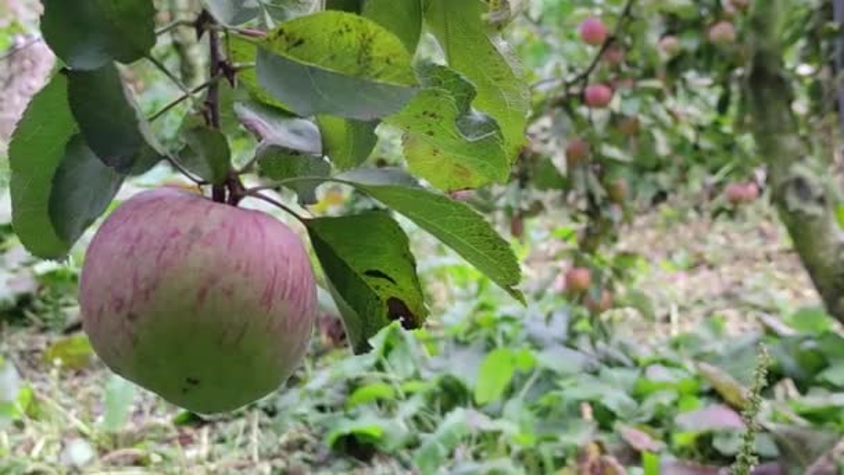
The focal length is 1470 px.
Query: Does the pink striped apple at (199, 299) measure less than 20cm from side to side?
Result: Yep
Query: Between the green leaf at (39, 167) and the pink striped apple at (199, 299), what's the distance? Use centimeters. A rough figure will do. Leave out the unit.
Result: 8
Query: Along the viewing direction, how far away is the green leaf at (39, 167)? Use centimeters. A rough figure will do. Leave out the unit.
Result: 51
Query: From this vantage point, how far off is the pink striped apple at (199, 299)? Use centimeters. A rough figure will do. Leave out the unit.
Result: 48
